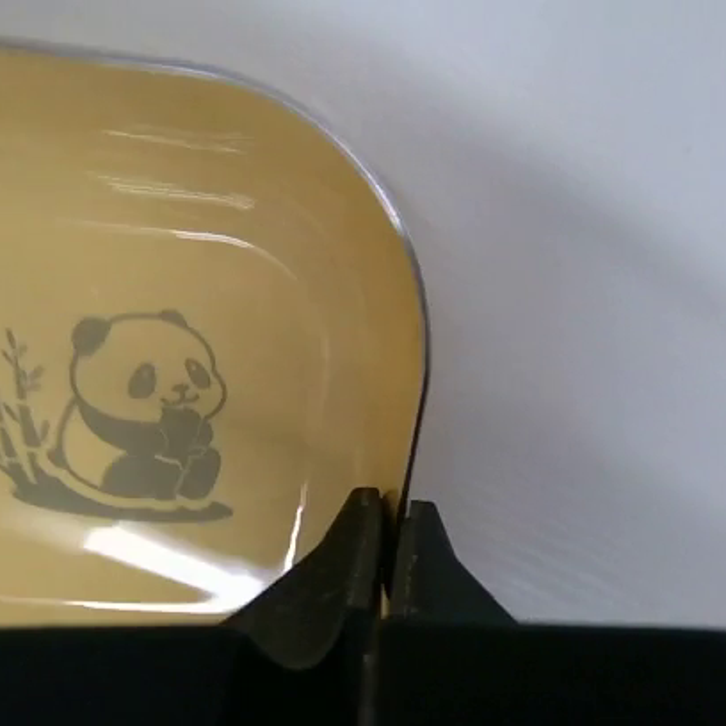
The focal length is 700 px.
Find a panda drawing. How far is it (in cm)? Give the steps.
Position in the image: (146, 383)
Endpoints: (132, 499), (146, 313)
Size in the image = √((146 − 132)² + (499 − 313)²) = 187 px
True size ≈ 4.4 cm
Distance = focal length × true size / size in the image = 700 × 4.4 / 187 = 16.5 cm
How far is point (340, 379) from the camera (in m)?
0.163
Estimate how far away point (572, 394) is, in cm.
17.7
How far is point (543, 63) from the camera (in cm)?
15.9
